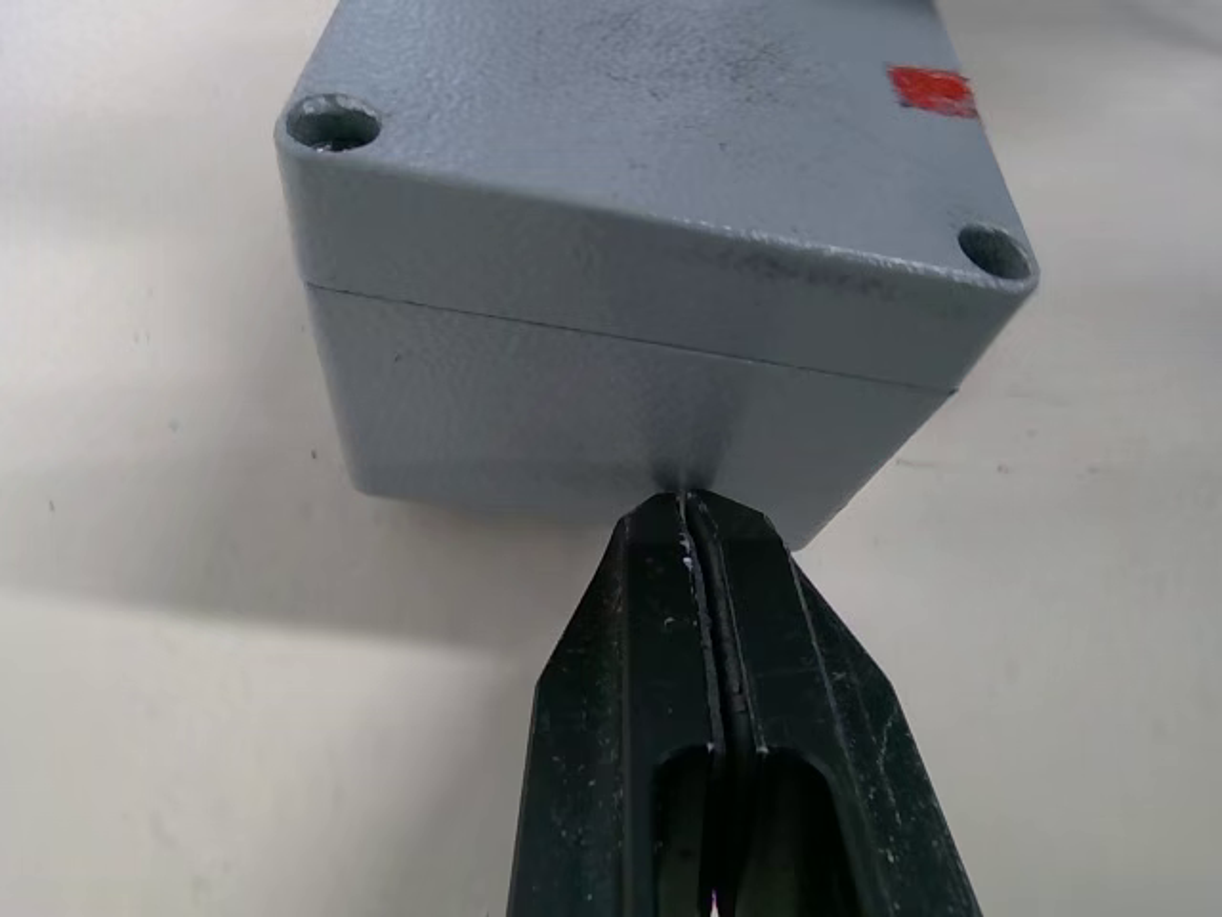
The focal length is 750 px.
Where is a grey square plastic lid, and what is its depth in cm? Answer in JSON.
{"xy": [701, 176], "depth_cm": 6.5}
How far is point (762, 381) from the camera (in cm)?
7.5
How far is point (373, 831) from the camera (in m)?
0.087
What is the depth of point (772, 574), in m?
0.075
